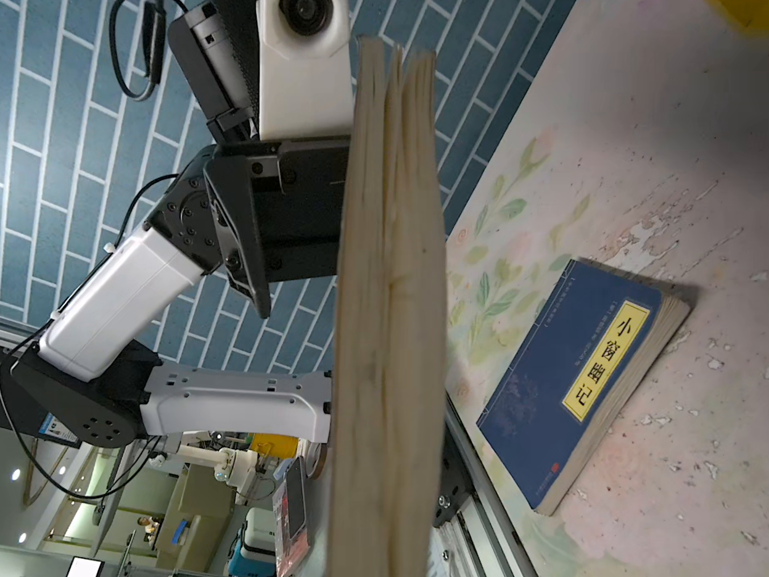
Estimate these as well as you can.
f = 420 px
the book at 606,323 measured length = 183 mm
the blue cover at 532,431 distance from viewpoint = 375 mm
